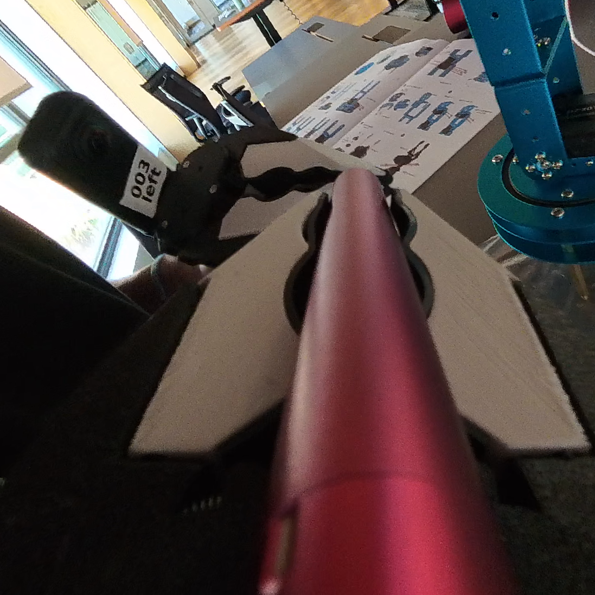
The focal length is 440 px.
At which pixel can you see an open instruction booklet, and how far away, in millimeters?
(407,102), 540 millimeters

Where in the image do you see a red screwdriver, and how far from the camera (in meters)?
[367,395], 0.055 meters

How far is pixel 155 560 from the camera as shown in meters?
0.056

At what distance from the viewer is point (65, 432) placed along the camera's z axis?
75mm

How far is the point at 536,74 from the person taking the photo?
6.85 inches

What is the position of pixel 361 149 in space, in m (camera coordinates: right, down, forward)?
(0.087, -0.193, 0.533)

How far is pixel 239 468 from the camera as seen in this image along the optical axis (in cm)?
6.6

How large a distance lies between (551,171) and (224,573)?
0.781 feet

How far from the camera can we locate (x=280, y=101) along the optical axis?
2.039 m

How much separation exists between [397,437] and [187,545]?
0.027 metres

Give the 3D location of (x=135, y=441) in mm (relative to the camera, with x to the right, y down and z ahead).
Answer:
(-22, 20, 72)

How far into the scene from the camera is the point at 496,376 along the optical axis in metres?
0.071

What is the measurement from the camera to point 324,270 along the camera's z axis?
86mm

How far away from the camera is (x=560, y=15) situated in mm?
189
